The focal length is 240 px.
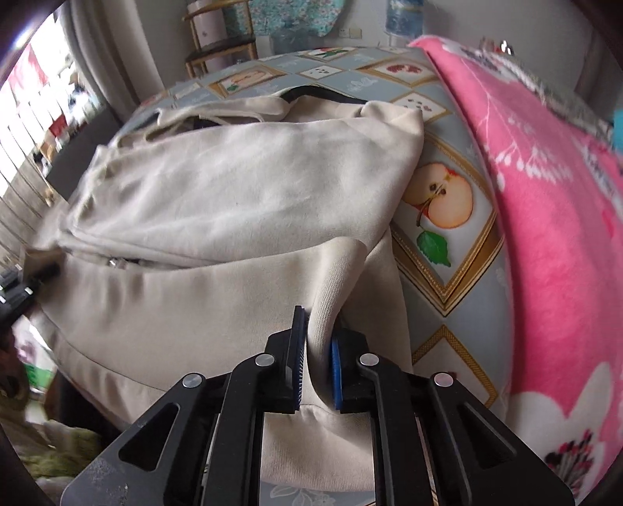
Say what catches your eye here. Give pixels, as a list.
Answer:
- pink flowered blanket (545, 217)

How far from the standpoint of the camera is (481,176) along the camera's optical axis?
0.179 meters

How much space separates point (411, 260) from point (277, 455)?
0.144m

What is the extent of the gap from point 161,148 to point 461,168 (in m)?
0.334

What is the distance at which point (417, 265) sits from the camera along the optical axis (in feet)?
0.494

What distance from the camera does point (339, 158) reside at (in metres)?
0.181

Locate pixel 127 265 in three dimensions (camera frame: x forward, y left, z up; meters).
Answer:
(0.162, 0.168, -0.009)

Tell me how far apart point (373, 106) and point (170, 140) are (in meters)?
0.243

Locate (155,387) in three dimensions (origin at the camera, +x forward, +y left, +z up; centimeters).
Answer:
(11.5, 10.9, -8.9)

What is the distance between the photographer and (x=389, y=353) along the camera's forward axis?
0.373ft

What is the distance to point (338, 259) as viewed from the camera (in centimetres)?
12.0

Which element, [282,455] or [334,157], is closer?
[282,455]

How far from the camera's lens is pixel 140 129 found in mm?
286

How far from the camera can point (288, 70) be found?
353 millimetres

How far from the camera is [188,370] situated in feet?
0.395

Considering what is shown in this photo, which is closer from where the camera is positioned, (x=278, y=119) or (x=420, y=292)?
(x=420, y=292)

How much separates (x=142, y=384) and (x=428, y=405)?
177 mm

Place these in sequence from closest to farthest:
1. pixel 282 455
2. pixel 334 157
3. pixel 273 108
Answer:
pixel 282 455 → pixel 334 157 → pixel 273 108
